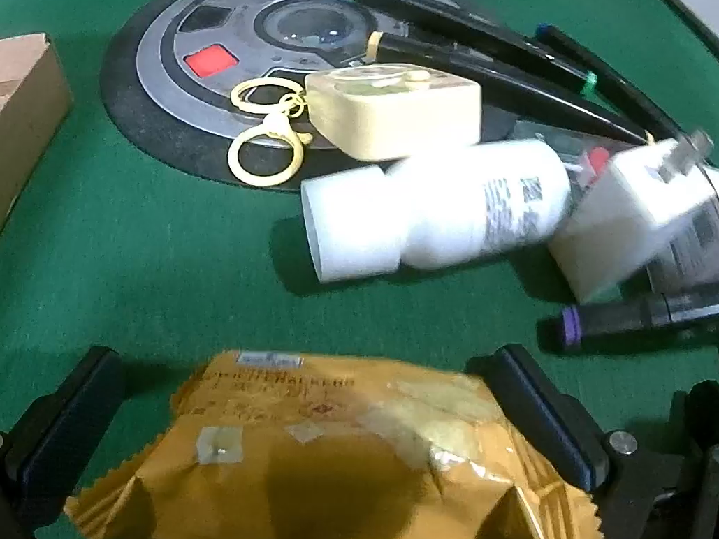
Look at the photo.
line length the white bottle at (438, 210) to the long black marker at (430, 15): 6 in
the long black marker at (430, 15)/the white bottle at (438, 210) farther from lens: The long black marker
